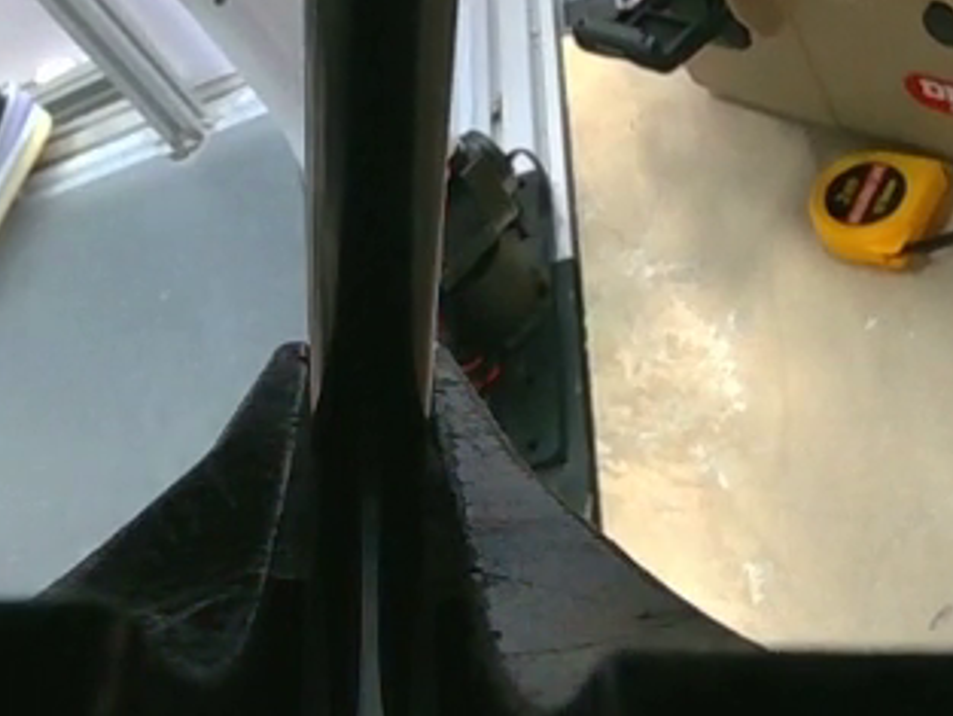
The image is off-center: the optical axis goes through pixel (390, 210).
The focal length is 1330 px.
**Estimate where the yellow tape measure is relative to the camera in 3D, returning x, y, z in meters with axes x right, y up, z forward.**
0.237, 0.005, 0.650

